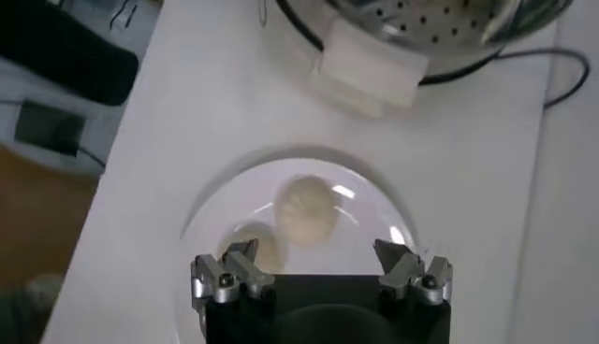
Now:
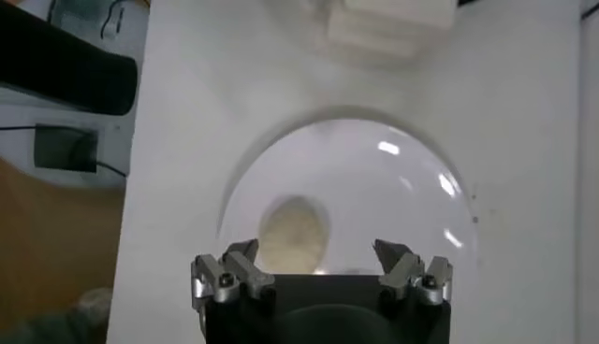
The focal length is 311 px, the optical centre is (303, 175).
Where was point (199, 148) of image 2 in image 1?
[175, 161]
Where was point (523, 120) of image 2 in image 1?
[480, 188]
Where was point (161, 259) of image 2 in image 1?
[116, 261]
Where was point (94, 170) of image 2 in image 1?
[74, 154]
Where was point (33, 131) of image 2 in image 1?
[19, 107]
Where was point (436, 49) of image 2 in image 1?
[412, 109]
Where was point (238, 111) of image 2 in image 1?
[219, 133]
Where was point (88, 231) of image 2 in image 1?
[55, 213]
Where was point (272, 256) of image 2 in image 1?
hidden
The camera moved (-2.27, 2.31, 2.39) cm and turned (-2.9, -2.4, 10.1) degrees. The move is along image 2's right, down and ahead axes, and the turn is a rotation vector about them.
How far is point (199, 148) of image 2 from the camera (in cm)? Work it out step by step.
In image 1: (175, 161)
Lens distortion: small
With the camera's turn undone = (175, 161) rotated by (2.9, 2.4, -10.1) degrees = (188, 167)
Parallax in y = 167 - 148 = 19 px
Pixels from centre = 167 - 175 = -8 px
Depth = (focal length * move down - pixels from centre * move ahead) / parallax = (311 * 2.31 - (-8) * 2.39) / 19 = (718.41 - (-19.12)) / 19 = 737.53 / 19 = 38.8 cm
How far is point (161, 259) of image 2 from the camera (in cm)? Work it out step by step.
In image 1: (116, 261)
Lens distortion: small
With the camera's turn undone = (116, 261) rotated by (2.9, 2.4, -10.1) degrees = (152, 272)
Parallax in y = 272 - 259 = 13 px
Pixels from centre = 272 - 175 = 97 px
Depth = (focal length * move down - pixels from centre * move ahead) / parallax = (311 * 2.31 - 97 * 2.39) / 13 = (718.41 - 231.83) / 13 = 486.58 / 13 = 37.4 cm
